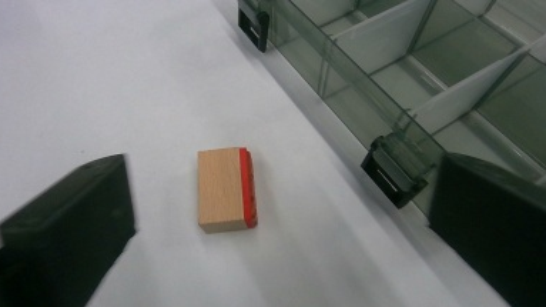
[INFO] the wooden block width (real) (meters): 0.024
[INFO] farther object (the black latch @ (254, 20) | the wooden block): black latch
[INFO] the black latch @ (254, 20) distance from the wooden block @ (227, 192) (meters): 0.100
